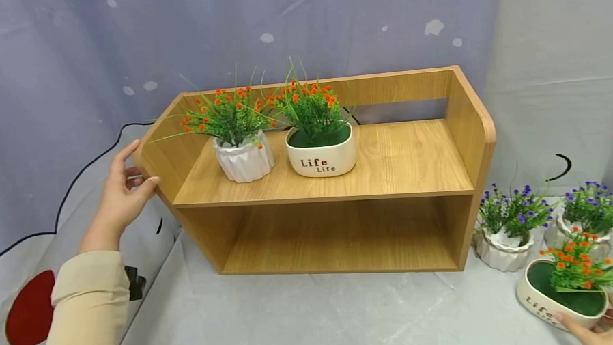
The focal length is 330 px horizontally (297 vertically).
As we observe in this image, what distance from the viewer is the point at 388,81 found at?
21.91 inches

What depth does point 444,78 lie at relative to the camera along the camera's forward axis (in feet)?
1.791

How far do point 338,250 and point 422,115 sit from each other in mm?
362

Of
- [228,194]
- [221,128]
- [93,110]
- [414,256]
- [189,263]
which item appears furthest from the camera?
[189,263]

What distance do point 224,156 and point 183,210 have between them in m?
0.145

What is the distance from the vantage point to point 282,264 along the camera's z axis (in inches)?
29.23

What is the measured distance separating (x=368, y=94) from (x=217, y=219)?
403 mm

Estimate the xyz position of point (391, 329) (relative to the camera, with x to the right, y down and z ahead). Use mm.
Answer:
(149, 301, 608)

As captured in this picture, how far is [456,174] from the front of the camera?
19.91 inches

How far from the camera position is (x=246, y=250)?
0.785m

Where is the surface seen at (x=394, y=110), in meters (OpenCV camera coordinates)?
(0.170, -0.132, 0.628)

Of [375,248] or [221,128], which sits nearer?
[221,128]

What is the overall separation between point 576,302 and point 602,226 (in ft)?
0.491

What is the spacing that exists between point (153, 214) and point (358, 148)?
0.514 m

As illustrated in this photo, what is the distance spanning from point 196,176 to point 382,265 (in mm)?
413

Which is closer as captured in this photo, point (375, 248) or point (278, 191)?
point (278, 191)

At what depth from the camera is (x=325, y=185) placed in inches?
21.35

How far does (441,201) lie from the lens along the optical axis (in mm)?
784

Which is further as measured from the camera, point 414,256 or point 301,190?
point 414,256

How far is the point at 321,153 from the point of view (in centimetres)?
52.1

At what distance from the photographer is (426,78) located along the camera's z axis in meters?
0.548

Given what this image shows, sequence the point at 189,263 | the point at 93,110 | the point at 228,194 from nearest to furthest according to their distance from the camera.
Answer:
1. the point at 228,194
2. the point at 93,110
3. the point at 189,263

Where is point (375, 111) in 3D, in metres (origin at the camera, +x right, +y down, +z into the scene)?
(0.135, -0.131, 0.635)
